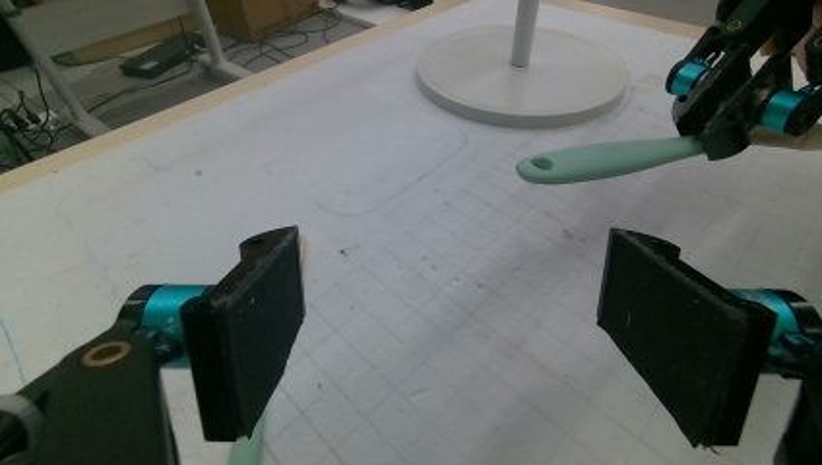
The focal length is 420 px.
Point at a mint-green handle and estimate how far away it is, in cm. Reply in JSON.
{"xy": [615, 159], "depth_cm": 15.2}
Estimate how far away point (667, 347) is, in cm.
7.7
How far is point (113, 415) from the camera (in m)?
0.050
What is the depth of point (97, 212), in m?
0.306
